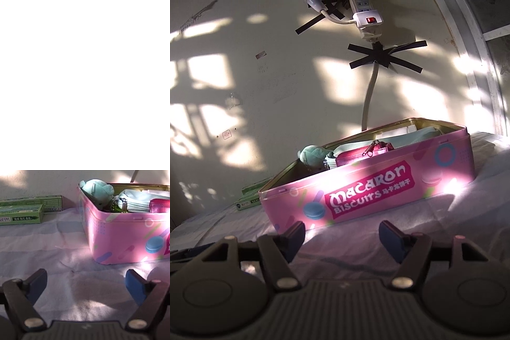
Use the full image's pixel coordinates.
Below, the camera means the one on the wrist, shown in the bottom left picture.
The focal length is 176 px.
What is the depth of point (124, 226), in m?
0.209
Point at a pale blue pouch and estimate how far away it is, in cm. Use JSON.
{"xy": [136, 201], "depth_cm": 32.9}
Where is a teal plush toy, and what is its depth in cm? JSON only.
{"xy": [96, 190], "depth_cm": 37.4}
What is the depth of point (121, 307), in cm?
16.1
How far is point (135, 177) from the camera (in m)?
0.504
